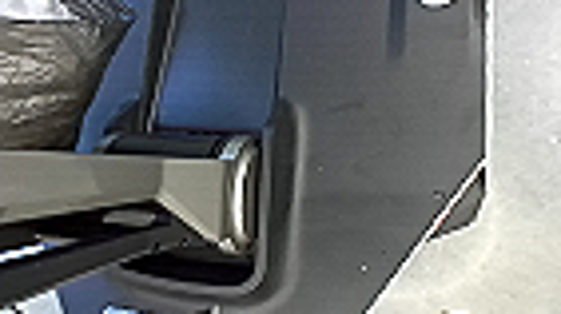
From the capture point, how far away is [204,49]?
19.56 inches

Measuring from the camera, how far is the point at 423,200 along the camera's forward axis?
1.211ft

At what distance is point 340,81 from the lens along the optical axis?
0.41 meters

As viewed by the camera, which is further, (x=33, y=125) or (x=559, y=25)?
(x=559, y=25)

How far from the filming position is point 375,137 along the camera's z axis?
1.282ft

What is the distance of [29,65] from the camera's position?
10.31 inches

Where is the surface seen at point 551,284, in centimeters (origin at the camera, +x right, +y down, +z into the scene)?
(45.4, 21.5, 59.9)

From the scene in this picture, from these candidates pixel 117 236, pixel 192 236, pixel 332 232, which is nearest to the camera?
pixel 117 236

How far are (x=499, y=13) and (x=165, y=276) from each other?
2.263 ft

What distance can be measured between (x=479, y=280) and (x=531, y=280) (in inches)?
3.06

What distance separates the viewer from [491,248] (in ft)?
2.07

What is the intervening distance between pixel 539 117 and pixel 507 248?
0.761 ft

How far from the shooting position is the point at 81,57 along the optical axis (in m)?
0.29

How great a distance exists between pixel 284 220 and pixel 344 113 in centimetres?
13.7

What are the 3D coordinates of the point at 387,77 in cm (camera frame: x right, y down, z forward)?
(11.8, -8.8, 39.6)

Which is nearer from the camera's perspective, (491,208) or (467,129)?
(467,129)

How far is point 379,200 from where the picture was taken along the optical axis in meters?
0.38

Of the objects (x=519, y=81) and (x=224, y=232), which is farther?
(x=519, y=81)

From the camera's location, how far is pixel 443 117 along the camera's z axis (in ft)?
1.23

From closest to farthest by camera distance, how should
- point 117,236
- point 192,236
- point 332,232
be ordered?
point 117,236 → point 192,236 → point 332,232

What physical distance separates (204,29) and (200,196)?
0.988 feet

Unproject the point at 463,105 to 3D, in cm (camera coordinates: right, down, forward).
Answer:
(18.9, -5.4, 37.1)

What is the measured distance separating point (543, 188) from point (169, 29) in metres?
0.65
